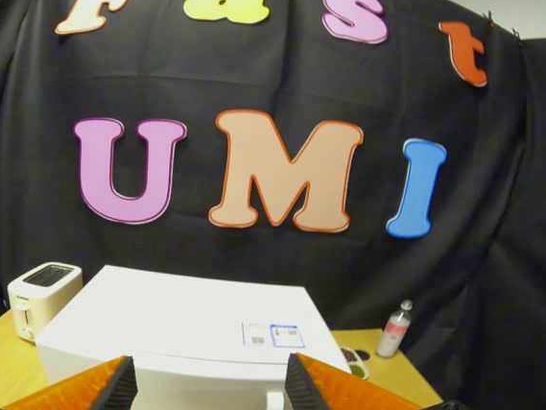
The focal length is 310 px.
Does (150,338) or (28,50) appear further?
(28,50)

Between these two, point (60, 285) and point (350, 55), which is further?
point (350, 55)

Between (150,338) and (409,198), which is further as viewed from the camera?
(409,198)

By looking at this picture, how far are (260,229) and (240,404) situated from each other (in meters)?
0.50

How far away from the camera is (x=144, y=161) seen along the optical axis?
0.73 meters

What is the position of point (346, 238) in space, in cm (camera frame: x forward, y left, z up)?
(78.8, -19.6, -9.7)

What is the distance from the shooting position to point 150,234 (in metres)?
0.74

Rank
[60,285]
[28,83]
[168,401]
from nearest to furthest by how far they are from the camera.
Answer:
[168,401]
[60,285]
[28,83]

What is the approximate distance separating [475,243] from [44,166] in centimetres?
134.8

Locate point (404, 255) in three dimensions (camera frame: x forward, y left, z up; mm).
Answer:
(822, -386, -157)

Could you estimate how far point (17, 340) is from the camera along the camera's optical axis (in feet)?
1.55

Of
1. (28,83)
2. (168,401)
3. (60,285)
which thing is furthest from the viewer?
(28,83)

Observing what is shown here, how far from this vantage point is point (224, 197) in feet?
2.44

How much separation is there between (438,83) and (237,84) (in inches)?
24.65

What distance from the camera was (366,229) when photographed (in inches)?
31.07

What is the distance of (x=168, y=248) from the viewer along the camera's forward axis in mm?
750

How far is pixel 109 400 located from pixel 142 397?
0.940 feet

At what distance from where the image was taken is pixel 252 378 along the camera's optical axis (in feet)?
0.98

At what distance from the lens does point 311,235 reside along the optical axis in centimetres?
77.7

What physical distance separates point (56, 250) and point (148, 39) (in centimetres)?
75.2

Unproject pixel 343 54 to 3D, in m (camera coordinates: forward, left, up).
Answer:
(0.760, -0.218, 0.480)

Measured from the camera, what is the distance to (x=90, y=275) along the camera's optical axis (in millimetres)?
744

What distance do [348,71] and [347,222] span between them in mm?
463
